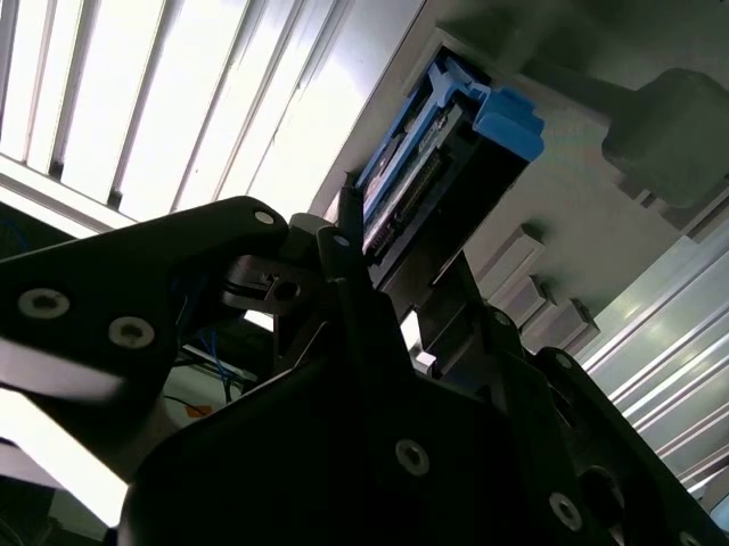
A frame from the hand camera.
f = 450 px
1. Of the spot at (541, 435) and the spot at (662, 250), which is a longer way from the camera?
spot at (662, 250)
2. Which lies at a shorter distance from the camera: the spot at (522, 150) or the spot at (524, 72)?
spot at (522, 150)
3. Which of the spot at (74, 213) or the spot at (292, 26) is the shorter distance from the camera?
spot at (292, 26)
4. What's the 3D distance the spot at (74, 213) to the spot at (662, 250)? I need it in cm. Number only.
39.1
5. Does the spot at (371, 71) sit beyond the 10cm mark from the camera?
Yep
